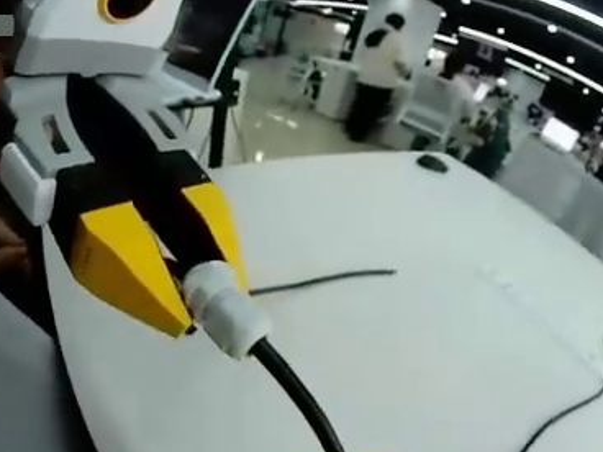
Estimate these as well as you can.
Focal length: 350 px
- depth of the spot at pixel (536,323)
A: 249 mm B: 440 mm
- B: 440 mm
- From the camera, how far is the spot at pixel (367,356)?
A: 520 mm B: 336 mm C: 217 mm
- B: 336 mm
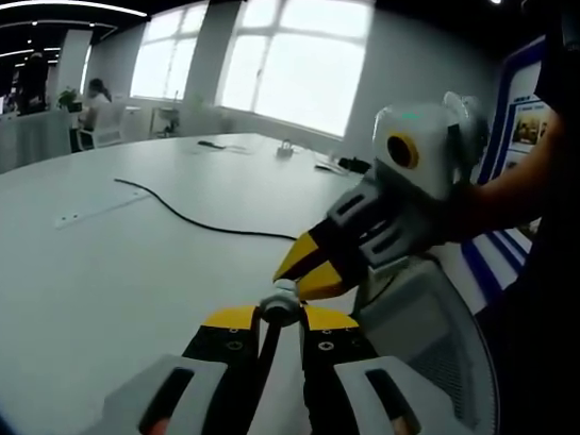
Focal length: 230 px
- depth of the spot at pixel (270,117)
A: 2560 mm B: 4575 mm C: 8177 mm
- A: 2560 mm
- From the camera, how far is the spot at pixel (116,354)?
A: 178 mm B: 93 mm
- A: 178 mm
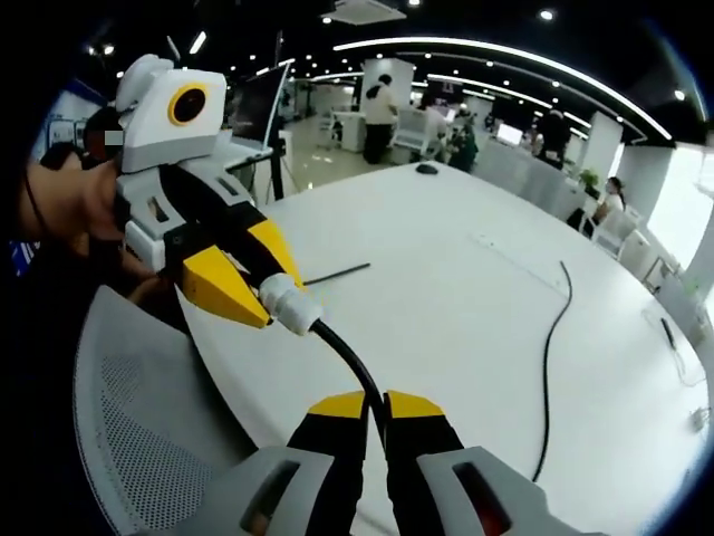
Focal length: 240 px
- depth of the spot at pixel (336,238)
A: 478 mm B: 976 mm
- A: 478 mm
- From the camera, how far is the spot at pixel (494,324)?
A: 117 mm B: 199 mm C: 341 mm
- C: 341 mm
